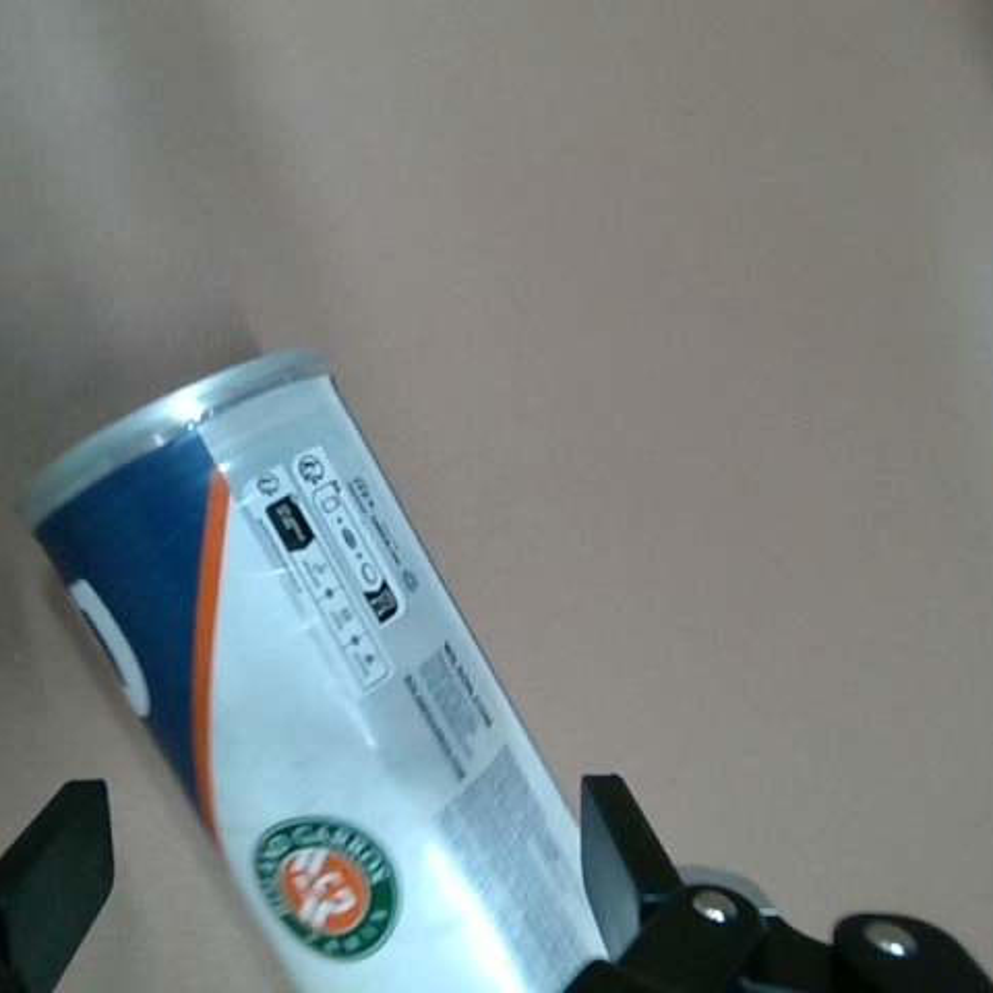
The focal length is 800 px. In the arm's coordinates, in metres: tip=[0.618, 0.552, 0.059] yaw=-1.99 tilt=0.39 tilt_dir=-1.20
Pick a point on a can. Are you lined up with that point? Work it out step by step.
Can: pixel (236, 553)
Spot straight below the gripper: (347, 791)
Gap right in the image ≈ -0.024 m
Gap up in the image ≈ 0.047 m
Image right, in the arm's axes = (cos(yaw), sin(yaw)) = (cos(-1.99), sin(-1.99)) = (-0.407, -0.913)
Image up, in the arm's axes = (-sin(yaw), cos(yaw)) = (0.913, -0.407)
Move = gap right × image right + gap up × image up = -0.024 × (-0.407, -0.913) + 0.047 × (0.913, -0.407) = (0.053, 0.003) m
Goal = tip + move = (0.618, 0.552) + (0.053, 0.003) = (0.671, 0.555) m
Length of the move = √(0.053² + 0.003²) = 0.053 m
Lined up (within 0.02 m)? 0.053 ≥ 0.02, so no
